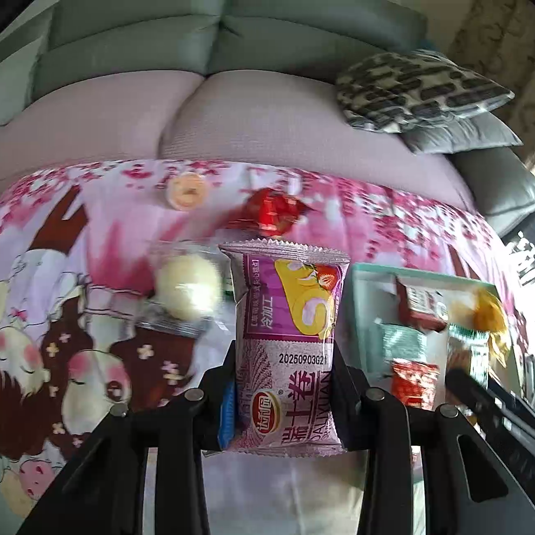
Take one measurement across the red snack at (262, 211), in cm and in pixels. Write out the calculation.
Real span ≈ 5.1 cm
Opposite edges: (248, 199), (286, 231)
Span in pixels = √((286 - 248)² + (231 - 199)²) = 50 px
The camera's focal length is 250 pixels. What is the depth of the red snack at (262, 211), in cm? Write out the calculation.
Distance from the camera = focal length · real span / span in pixels = 250 · 5.1 / 50 = 25.5 cm
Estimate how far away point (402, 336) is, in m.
0.226
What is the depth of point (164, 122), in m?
0.408
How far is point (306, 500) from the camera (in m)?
0.161
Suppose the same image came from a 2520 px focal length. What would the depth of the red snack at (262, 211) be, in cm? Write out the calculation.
Distance from the camera = focal length · real span / span in pixels = 2520 · 5.1 / 50 = 257.0 cm
